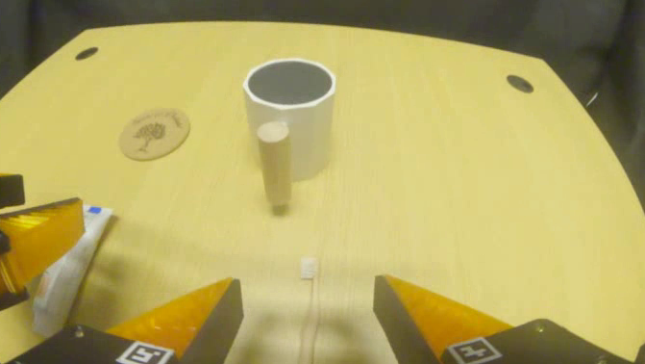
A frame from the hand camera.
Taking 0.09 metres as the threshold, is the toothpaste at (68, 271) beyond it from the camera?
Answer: Yes
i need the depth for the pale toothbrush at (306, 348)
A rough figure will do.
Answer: ~0.20 metres
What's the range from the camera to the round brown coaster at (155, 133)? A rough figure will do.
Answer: ~0.33 metres
